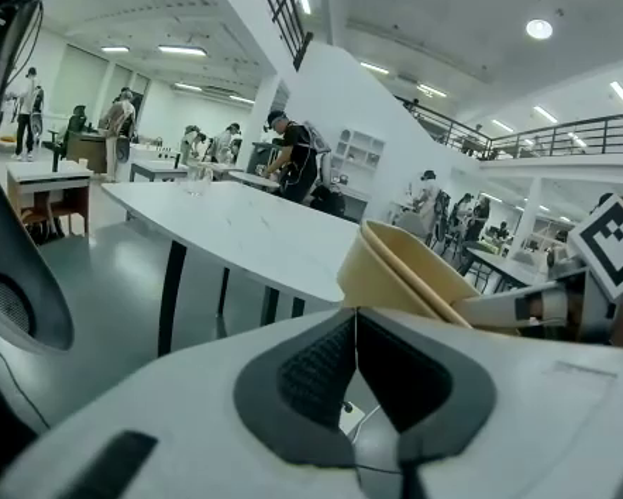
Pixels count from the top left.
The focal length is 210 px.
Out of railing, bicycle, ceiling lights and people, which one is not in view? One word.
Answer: Bicycle
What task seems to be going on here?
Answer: Several people seem to be working at separate tables, though the exact task isn't clear.
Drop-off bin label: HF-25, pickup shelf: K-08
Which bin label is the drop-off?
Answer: HF-25
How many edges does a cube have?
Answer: 12 edges
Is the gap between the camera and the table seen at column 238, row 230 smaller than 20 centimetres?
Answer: no
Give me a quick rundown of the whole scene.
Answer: It's a bright indoor space with white walls, a grey-green floor and an upper level behind a dark railing. Several people are standing around at tables in the background. Up close there are dark gripper fingers, a tan open container and a black-and-white square marker.
